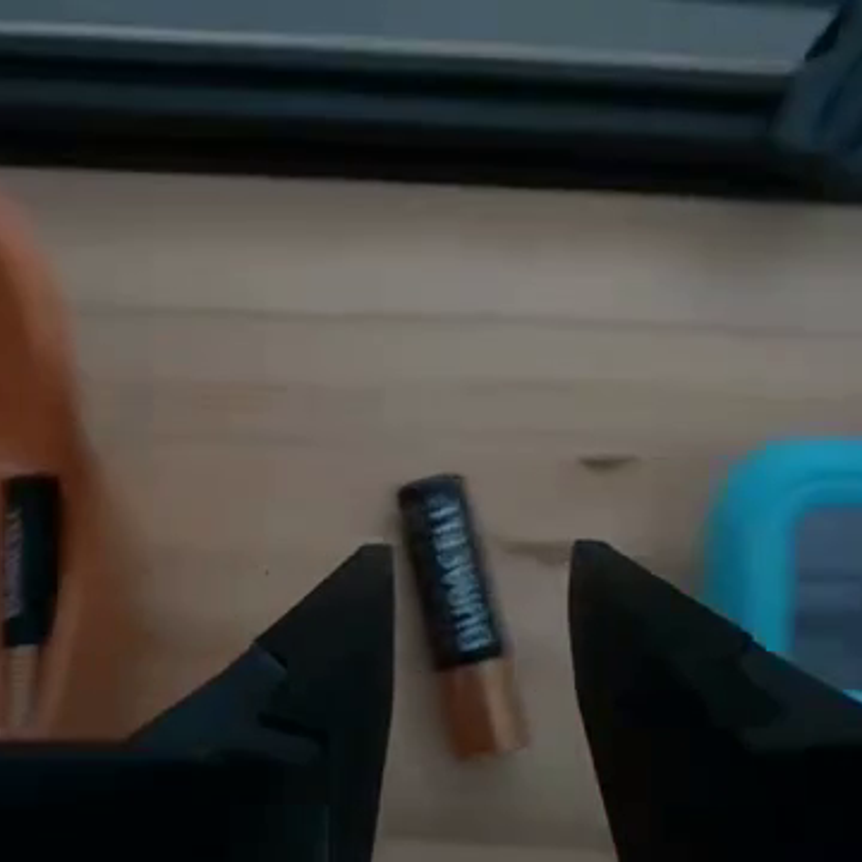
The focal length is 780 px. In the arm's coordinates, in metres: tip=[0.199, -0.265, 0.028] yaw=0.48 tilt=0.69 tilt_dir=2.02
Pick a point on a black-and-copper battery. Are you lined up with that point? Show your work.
Black-and-copper battery: pixel (465, 633)
Spot straight below the gripper: (442, 594)
Offset right in the picture ≈ 0.004 m
Offset up in the picture ≈ -0.007 m
Picture right, in the arm's axes = (cos(yaw), sin(yaw)) = (cos(0.48), sin(0.48)) = (0.887, 0.462)
Picture up, in the arm's axes = (-sin(yaw), cos(yaw)) = (-0.462, 0.887)
Move = offset right × picture right + offset up × picture up = 0.004 × (0.887, 0.462) + (-0.007) × (-0.462, 0.887) = (0.007, -0.004) m
Target = tip + move = (0.199, -0.265) + (0.007, -0.004) = (0.206, -0.269) m
Distance to move = √(0.007² + (-0.004)²) = 0.008 m
Lined up (within 0.02 m)? 0.008 < 0.02, so yes
